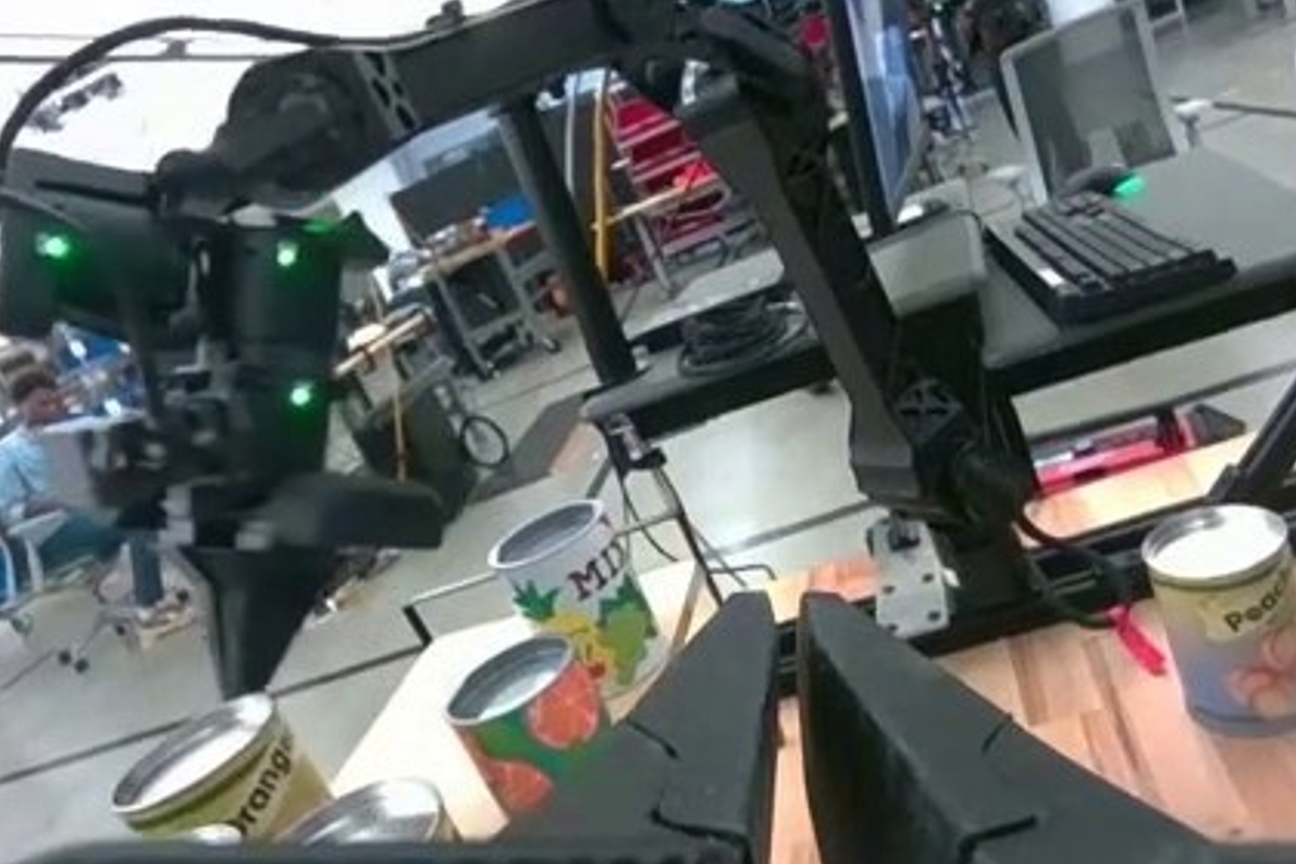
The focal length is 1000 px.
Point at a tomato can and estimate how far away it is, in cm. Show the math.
Position in the image: (523, 711)
Edge pixels: (473, 756), (594, 682)
Span in the image = √((594 - 473)² + (756 - 682)²) = 142 px
Real span ≈ 5.8 cm
Depth = focal length · real span / span in the image = 1000 · 5.8 / 142 = 40.8 cm
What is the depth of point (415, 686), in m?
0.617
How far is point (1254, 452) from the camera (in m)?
0.608
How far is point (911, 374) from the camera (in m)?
0.629
